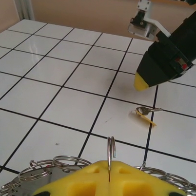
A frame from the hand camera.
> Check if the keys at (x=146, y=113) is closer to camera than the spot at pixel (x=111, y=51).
yes
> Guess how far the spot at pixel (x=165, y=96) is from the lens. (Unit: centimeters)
40.8 centimeters
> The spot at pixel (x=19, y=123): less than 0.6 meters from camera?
yes
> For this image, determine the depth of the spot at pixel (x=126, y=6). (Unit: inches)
24.0 inches
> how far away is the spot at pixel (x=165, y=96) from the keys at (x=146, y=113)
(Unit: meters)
0.074 meters
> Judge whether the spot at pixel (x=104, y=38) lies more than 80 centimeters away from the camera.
no
